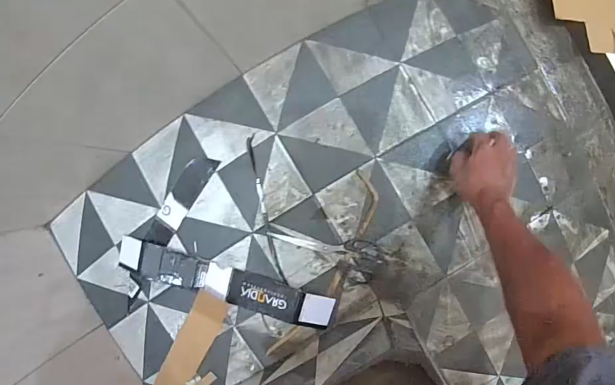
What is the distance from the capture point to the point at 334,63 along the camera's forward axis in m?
0.69

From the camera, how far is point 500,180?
20.57 inches

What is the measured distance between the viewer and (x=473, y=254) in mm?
686

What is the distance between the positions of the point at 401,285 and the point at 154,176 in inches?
19.32

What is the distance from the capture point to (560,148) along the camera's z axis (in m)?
0.69

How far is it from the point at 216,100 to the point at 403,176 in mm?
357

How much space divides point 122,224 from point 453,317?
0.65 m

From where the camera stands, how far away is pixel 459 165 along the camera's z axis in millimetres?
579

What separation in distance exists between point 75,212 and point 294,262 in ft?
1.50

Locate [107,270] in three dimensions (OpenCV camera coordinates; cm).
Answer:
(-39.7, 13.8, 72.7)

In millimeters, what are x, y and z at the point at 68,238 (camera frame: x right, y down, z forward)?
(-493, 75, 734)

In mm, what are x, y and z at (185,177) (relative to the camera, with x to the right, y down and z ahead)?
(-219, -30, 714)

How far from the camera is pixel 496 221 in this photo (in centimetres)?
45.0

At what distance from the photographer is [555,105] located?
26.85 inches

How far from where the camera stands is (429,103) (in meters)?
0.69

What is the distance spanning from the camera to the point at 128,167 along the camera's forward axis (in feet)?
2.37
